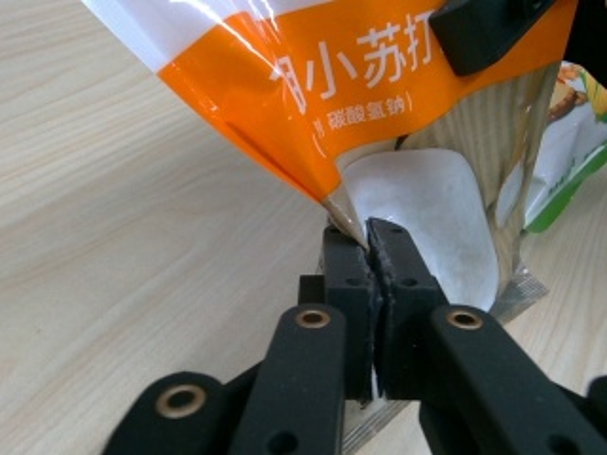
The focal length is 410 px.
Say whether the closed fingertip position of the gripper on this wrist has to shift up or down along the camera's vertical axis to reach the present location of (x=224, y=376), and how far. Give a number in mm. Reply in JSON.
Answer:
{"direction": "down", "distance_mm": 46}

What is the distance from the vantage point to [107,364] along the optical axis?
0.478 feet

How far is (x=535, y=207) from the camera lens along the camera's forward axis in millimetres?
204

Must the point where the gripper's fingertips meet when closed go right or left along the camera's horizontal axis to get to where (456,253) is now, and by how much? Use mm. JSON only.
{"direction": "right", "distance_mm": 27}

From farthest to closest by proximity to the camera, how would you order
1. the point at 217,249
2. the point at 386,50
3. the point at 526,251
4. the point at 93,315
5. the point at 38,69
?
1. the point at 38,69
2. the point at 526,251
3. the point at 217,249
4. the point at 93,315
5. the point at 386,50

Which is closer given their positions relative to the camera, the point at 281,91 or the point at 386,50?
the point at 281,91

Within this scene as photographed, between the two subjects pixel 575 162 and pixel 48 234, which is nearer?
pixel 48 234

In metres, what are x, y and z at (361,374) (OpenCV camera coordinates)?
(0.011, 0.028, 0.078)

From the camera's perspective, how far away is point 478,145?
0.123m

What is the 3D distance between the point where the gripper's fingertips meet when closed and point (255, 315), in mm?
68

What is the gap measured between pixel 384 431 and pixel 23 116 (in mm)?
226

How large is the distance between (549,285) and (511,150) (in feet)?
0.321

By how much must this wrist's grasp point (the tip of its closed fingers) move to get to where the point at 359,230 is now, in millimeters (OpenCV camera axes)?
(-3, -7, -19)

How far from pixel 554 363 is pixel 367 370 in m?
0.133

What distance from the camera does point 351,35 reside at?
0.317 feet

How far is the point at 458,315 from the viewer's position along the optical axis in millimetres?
71

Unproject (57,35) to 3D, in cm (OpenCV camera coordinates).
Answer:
(-15.5, -12.2, 26.8)

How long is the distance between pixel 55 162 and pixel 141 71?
0.287 ft

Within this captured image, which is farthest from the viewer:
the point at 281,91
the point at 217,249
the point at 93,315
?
the point at 217,249

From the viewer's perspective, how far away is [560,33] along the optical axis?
4.64 inches

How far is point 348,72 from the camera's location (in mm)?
91

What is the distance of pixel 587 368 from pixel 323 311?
158mm

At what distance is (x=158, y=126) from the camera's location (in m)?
0.227

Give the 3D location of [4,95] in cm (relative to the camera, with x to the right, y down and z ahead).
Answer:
(-15.8, -7.0, 22.5)

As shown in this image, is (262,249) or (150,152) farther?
(150,152)

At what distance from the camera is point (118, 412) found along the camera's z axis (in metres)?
0.137

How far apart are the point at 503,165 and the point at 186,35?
0.107 metres
